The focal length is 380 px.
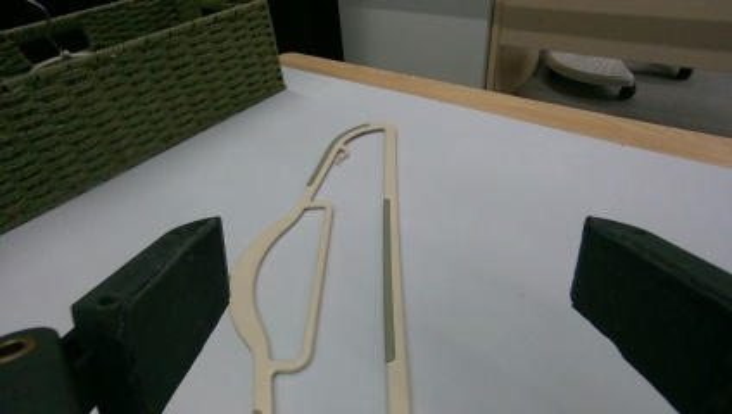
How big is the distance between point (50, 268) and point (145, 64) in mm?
222

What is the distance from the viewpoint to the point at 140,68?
39.3cm

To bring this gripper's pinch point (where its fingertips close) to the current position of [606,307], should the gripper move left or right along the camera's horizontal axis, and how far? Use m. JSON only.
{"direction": "right", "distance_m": 0.045}

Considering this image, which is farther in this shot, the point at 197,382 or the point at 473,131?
the point at 473,131

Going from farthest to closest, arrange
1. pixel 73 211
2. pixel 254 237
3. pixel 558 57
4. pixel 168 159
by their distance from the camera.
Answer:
pixel 558 57 > pixel 168 159 > pixel 73 211 > pixel 254 237

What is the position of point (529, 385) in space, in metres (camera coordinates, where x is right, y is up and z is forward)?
(0.089, -0.097, 0.202)

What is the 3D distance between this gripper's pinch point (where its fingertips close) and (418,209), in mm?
210

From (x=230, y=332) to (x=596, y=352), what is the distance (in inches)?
8.79

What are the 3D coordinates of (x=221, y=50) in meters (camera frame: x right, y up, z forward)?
(-0.174, 0.189, 0.453)

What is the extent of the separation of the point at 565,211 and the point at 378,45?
5.135ft

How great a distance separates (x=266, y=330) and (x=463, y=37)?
1464mm

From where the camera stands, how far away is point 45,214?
0.370m

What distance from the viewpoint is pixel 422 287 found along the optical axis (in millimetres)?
259

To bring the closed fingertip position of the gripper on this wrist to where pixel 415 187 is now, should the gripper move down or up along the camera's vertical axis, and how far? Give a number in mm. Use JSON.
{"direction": "up", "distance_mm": 24}

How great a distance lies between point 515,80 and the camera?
5.515 ft

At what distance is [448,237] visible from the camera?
292mm

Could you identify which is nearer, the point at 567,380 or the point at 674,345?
the point at 674,345

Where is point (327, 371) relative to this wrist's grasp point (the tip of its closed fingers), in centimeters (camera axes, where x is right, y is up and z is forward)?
(-3.1, -9.1, 10.8)

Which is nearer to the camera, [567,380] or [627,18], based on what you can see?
[567,380]

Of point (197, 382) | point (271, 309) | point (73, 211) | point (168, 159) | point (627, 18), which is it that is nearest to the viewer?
point (197, 382)

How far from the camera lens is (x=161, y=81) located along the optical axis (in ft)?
1.357

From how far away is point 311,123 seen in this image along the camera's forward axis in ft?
1.497

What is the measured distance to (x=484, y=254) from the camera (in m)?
0.275

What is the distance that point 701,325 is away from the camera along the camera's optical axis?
2.47 inches

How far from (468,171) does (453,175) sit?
0.016 m

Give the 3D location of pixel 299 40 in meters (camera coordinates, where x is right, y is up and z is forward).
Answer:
(-0.253, 0.641, 1.443)

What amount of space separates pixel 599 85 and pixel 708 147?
146.9 centimetres
